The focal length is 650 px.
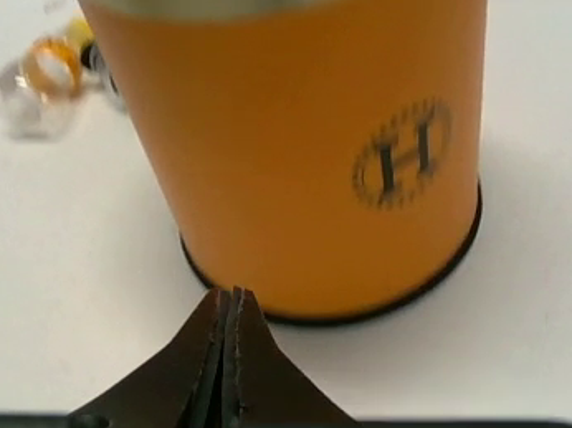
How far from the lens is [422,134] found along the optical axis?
1.118 feet

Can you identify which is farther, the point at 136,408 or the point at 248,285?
the point at 248,285

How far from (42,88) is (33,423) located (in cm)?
64.7

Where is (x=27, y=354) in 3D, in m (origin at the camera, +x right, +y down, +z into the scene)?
(-0.190, 0.103, 0.464)

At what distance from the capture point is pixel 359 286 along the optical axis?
1.350 ft

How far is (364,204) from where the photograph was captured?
35.8 centimetres

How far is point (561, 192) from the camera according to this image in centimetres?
48.1

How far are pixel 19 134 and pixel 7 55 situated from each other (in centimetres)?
15.7

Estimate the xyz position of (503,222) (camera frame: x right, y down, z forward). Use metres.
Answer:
(0.156, 0.006, 0.472)

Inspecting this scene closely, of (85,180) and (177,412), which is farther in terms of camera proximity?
(85,180)

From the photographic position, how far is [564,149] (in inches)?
19.92

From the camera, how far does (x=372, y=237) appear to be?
0.380 metres

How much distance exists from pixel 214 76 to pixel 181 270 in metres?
0.231

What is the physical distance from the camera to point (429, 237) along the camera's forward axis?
16.16 inches

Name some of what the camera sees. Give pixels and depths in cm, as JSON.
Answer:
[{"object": "bin", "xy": [291, 109], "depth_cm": 30.1}]

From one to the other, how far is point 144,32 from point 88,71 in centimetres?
40.9

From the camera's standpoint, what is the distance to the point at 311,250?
14.96 inches

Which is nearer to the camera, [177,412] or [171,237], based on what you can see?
[177,412]
